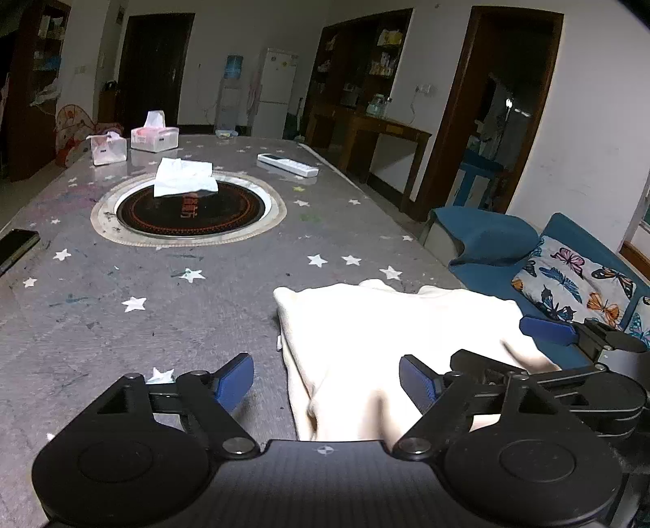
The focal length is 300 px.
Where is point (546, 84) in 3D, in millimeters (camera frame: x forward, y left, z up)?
(1175, -1365, 1249)

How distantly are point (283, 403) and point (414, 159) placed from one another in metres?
2.63

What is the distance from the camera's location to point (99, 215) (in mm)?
341

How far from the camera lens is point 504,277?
117.8cm

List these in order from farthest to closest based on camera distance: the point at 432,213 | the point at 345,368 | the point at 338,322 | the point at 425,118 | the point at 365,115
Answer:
the point at 425,118 > the point at 365,115 > the point at 432,213 > the point at 338,322 > the point at 345,368

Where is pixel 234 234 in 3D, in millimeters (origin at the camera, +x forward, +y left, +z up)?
(369, 118, 65)

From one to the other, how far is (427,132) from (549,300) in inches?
72.00

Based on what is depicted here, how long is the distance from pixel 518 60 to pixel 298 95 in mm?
3302

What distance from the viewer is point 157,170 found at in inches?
20.48

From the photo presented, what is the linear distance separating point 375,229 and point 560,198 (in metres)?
1.59

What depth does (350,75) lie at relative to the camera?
362.0 centimetres

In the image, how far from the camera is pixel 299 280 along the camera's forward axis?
0.32 metres

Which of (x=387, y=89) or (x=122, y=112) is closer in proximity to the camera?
(x=387, y=89)

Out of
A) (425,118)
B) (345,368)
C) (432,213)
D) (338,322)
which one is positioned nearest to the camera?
(345,368)

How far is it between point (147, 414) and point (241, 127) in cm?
489.1

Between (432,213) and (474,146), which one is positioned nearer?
(432,213)

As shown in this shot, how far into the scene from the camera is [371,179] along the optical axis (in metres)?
3.06

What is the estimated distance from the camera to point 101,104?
2614 millimetres

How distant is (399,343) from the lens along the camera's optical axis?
9.24 inches

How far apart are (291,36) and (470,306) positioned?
505.6cm

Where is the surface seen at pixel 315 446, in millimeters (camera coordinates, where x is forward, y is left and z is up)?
(61, 2, -36)

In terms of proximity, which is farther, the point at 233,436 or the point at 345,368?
the point at 345,368

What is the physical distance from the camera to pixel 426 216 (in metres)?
2.52
